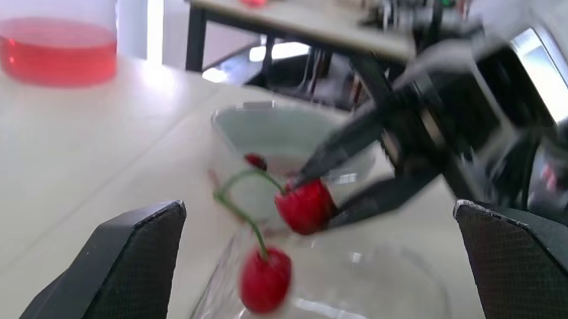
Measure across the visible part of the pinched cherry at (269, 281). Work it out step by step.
Actual span ≈ 3.7 cm
Opposite edges: (240, 281), (291, 281)
Span in the image = 291 - 240 = 51 px
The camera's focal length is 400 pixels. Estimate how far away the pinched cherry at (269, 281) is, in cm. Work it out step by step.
Distance = focal length × actual span / span in the image = 400 × 3.7 / 51 = 29.0 cm
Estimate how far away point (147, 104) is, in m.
0.591
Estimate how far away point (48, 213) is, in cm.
35.7
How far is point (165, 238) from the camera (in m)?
0.085
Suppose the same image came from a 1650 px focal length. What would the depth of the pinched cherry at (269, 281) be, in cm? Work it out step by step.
Distance = focal length × actual span / span in the image = 1650 × 3.7 / 51 = 119.7 cm
